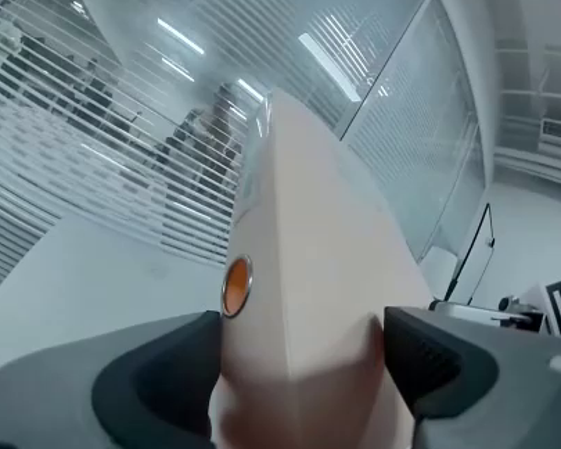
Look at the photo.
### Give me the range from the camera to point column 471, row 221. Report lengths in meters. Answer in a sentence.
Point column 471, row 221 is at a depth of 1.640 m.

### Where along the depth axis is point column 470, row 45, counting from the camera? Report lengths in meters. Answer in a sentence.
From the lens, point column 470, row 45 is about 0.757 m away.

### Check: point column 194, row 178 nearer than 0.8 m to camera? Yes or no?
yes

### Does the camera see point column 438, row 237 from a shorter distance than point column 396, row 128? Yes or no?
no

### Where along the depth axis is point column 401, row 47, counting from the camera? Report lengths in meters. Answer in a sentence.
Looking through the camera, point column 401, row 47 is about 0.572 m away.

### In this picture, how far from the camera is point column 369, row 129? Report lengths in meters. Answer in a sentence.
The camera is separated from point column 369, row 129 by 0.651 m.

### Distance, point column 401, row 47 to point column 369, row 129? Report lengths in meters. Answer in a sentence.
The 3D distance between point column 401, row 47 and point column 369, row 129 comes to 0.393 m.

